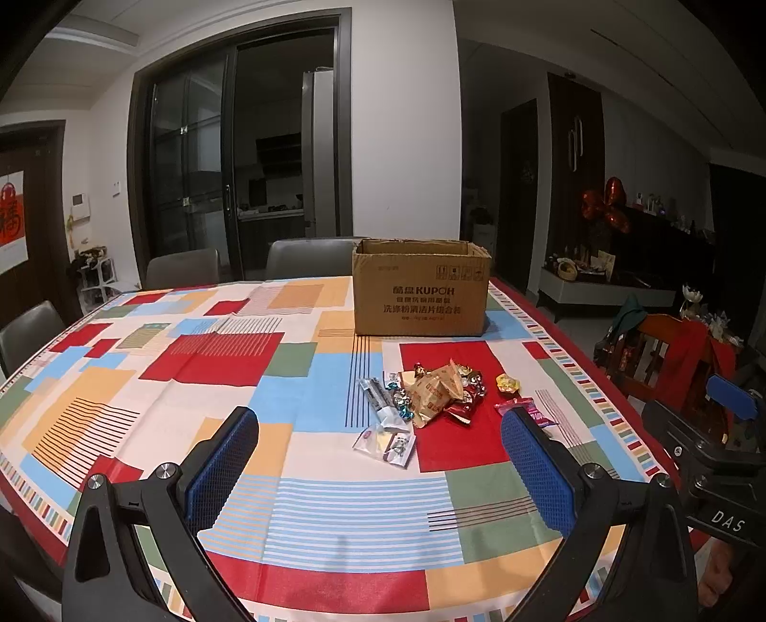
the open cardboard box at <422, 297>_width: 23.0cm
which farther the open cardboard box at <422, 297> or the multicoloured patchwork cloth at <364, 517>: the open cardboard box
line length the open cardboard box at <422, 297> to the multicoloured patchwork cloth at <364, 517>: 35.8cm
